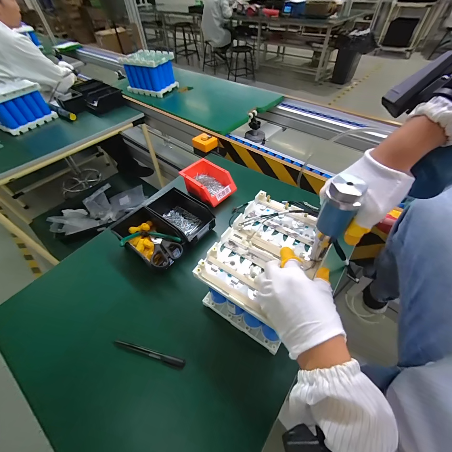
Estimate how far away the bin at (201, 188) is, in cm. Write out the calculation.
Edges: (193, 162), (223, 201)
Physical size ~ 15.6 cm
Apparent size = sqrt((223 - 193)**2 + (201 - 162)**2) = 49 px
Focal length ~ 210 px
Distance = focal length * physical size / apparent size = 210 * 15.6 / 49 = 66.9 cm
